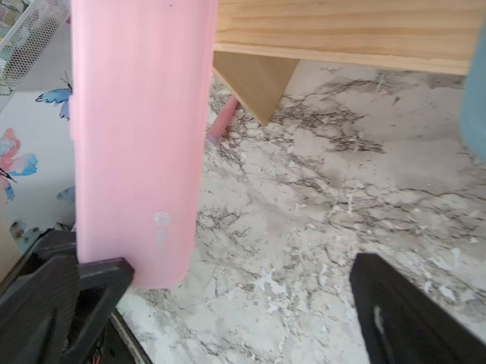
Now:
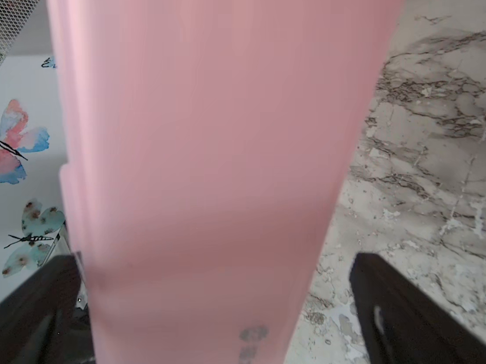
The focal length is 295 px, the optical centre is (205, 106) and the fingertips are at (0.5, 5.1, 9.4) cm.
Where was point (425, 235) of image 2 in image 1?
[319, 218]
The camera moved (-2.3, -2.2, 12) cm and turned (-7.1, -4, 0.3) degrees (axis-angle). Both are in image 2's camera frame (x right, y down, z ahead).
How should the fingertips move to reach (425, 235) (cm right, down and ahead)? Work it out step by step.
In image 1: (319, 218)
Lens distortion: small
Without the rotation = (319, 218) rotated by (7.1, 4, -0.3) degrees = (339, 180)
Shift in x = 339 - 425 = -86 px
Pixels from centre = 339 - 205 = 134 px
Depth = (focal length * move right - pixels from centre * move ahead) / shift = (295 * (-2.3) - 134 * 12) / (-86) = (-678.5 - 1608) / (-86) = -2286.5 / (-86) = 26.6 cm
Right of the camera: about 19.9 cm
Down from the camera: about 10.8 cm
From the fingertips = (right, down, depth) - fingertips = (19.9, 10.8, 26.6) - (0.5, 5.1, 9.4) = (19.4, 5.7, 17.2) cm
Is that point where the fingertips would close? no
